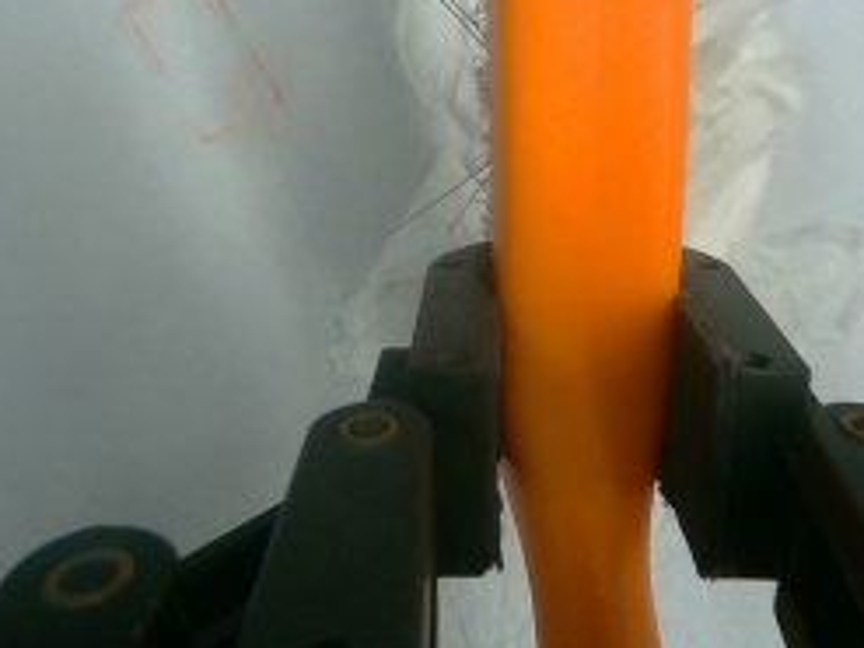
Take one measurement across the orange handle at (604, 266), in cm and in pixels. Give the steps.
Physical size ≈ 2.1 cm
Opposite edges: (498, 266), (676, 266)
Size in pixels = 676 - 498 = 178 px
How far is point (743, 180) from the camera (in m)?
0.216
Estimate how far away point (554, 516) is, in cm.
9.4
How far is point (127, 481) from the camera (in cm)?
18.5
